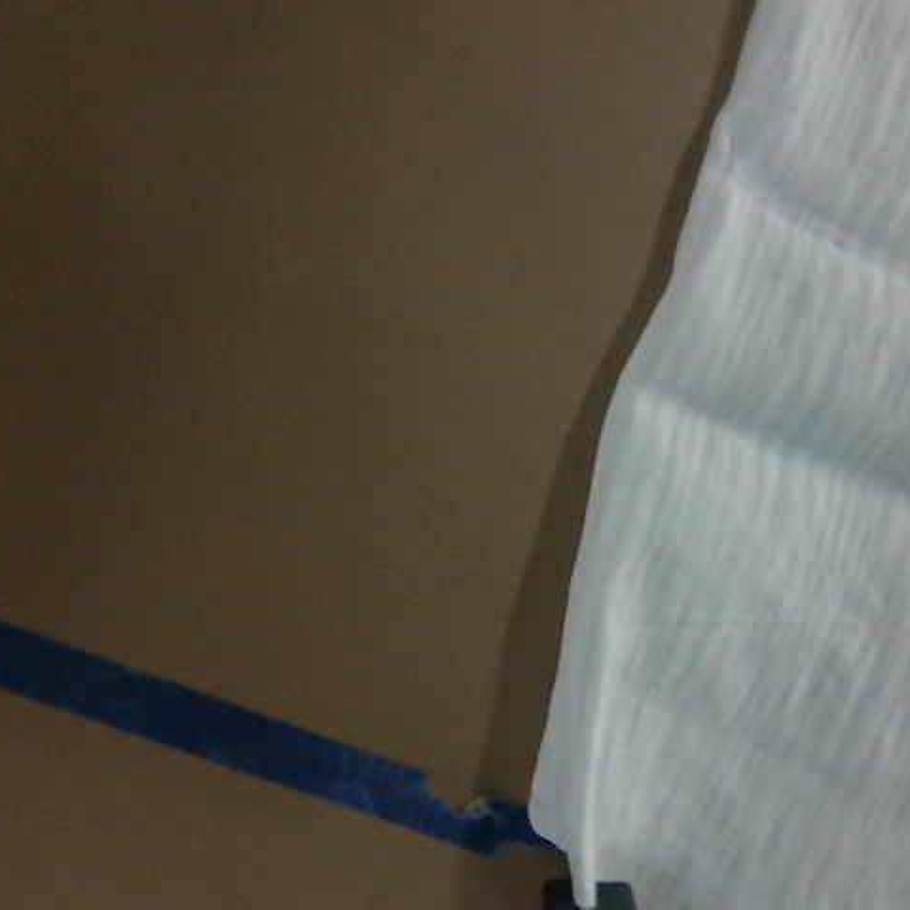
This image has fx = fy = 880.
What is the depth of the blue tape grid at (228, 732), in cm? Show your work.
Actual span: about 1.0 cm
Edge pixels: (218, 763), (238, 706)
Span in pixels = sqrt((238 - 218)^2 + (763 - 706)^2) = 60 px
Distance = focal length * actual span / span in pixels = 880 * 1.0 / 60 = 14.7 cm
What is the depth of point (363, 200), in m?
0.156
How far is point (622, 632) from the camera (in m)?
0.162
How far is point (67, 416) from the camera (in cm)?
14.6
